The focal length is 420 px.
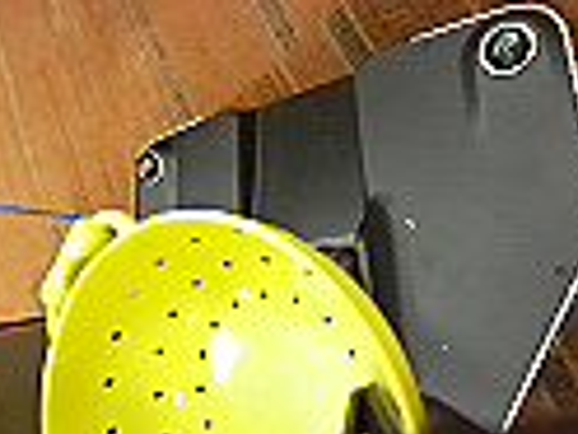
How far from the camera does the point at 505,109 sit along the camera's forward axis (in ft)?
1.31

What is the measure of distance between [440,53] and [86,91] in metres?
1.14

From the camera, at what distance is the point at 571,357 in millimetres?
573

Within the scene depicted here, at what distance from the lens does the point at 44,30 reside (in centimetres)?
141.4

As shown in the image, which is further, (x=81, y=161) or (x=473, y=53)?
(x=81, y=161)

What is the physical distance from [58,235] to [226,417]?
1362 mm

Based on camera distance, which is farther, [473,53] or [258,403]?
[473,53]

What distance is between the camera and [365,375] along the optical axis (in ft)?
0.45

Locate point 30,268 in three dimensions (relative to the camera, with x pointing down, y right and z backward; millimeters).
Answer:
(164, -817, -1411)

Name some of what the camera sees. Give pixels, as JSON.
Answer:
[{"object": "yellow-green bowl", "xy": [216, 338]}]

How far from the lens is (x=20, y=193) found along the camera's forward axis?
145.5cm

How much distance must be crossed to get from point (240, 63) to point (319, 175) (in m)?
0.54

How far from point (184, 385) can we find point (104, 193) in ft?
3.80

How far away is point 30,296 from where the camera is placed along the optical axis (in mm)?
1405

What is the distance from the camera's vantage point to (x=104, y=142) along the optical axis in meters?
1.22

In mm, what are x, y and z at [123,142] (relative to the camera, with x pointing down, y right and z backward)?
(-201, -442, -1178)

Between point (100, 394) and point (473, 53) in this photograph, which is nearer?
point (100, 394)

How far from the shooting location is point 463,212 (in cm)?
40.9
